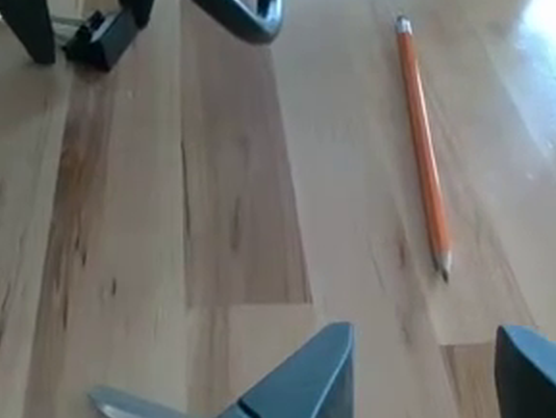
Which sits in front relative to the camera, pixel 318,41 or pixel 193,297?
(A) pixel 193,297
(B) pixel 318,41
A
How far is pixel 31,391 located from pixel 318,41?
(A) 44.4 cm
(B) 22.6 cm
B
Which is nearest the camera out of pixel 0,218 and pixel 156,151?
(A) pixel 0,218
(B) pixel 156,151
A
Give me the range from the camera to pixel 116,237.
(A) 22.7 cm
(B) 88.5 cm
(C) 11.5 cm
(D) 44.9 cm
A
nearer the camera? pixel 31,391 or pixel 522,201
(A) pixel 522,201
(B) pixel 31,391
B
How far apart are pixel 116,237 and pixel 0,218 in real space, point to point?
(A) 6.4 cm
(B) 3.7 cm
B
